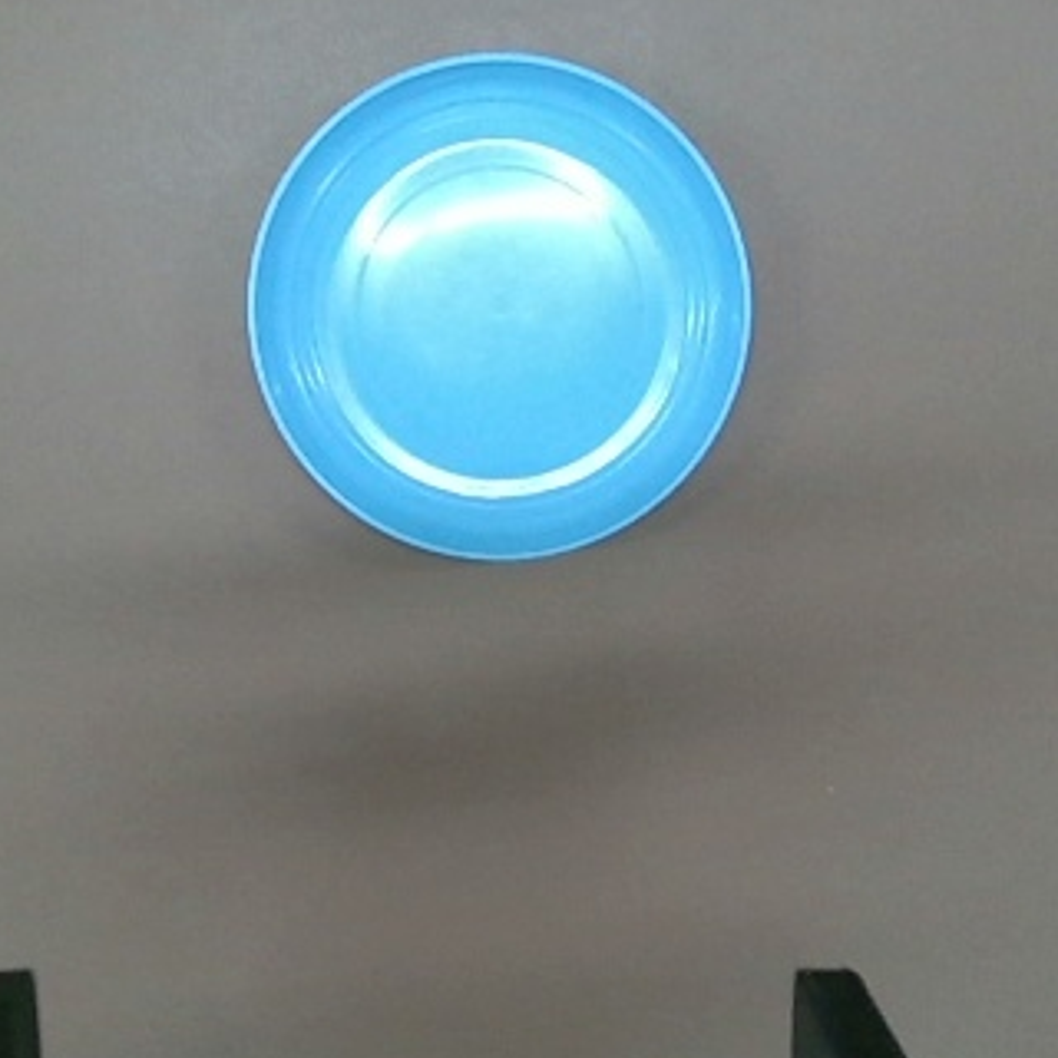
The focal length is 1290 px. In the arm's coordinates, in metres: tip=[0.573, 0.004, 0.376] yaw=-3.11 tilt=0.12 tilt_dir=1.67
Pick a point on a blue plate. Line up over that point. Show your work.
Blue plate: pixel (500, 299)
Spot straight below the gripper: (466, 476)
Offset right in the image ≈ 0.016 m
Offset up in the image ≈ 0.073 m
Image right, in the arm's axes = (cos(yaw), sin(yaw)) = (cos(-3.11), sin(-3.11)) = (-1.000, -0.032)
Image up, in the arm's axes = (-sin(yaw), cos(yaw)) = (0.032, -1.000)
Move = offset right · image right + offset up · image up = 0.016 · (-1.000, -0.032) + 0.073 · (0.032, -1.000) = (-0.014, -0.074) m
New position = tip + move = (0.573, 0.004) + (-0.014, -0.074) = (0.559, -0.070) m
Distance to move = √((-0.014)² + (-0.074)²) = 0.075 m
Already lined up (within 0.02 m)? 0.075 ≥ 0.02, so no
